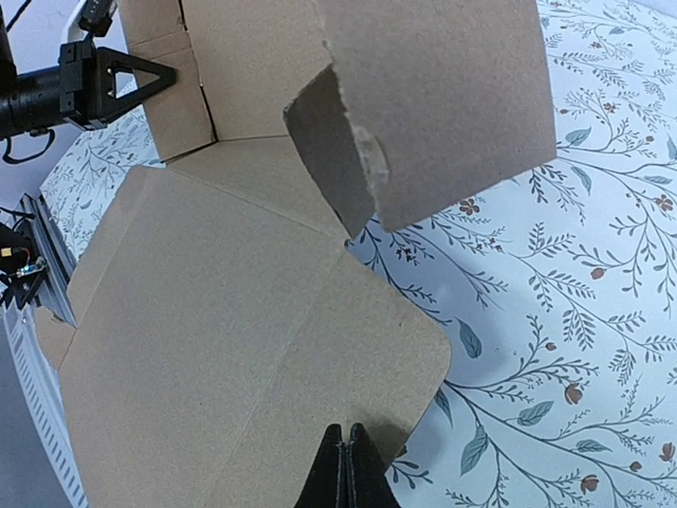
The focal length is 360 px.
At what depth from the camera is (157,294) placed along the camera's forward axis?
222mm

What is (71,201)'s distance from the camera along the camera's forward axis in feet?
1.377

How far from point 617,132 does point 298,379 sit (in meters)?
0.310

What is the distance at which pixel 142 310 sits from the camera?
8.80 inches

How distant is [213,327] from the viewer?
0.593 feet

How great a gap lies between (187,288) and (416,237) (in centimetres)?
15.4

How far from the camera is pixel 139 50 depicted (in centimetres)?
25.9

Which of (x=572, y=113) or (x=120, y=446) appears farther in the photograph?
(x=572, y=113)

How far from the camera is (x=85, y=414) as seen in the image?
22.0cm

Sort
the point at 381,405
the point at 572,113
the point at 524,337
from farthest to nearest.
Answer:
the point at 572,113 → the point at 524,337 → the point at 381,405

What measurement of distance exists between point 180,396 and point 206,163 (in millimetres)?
187

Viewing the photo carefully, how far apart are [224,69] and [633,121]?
1.181 ft

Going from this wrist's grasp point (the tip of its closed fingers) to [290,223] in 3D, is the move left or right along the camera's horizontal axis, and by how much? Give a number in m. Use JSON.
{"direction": "left", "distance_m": 0.027}

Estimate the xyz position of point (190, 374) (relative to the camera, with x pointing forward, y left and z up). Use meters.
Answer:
(0.175, 0.080, -0.065)

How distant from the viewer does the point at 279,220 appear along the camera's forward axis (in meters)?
0.194

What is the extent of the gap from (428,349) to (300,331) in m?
0.057

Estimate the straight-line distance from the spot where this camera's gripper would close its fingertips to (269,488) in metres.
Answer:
0.060

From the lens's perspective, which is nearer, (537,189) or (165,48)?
(537,189)

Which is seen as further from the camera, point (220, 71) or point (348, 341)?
point (220, 71)

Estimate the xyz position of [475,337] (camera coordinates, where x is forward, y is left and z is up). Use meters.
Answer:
(0.203, -0.081, -0.051)

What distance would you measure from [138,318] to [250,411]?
0.427 feet

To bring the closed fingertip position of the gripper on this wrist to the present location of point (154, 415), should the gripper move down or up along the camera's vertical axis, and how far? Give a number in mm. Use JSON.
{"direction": "down", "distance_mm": 42}

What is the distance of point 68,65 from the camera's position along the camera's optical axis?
204 millimetres

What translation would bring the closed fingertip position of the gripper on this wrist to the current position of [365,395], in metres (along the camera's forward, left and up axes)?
(0.032, -0.008, 0.000)

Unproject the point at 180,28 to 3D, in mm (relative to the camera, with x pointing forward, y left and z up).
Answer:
(264, 146, 205)

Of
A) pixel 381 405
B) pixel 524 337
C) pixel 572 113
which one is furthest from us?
pixel 572 113

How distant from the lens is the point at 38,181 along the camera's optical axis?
531mm
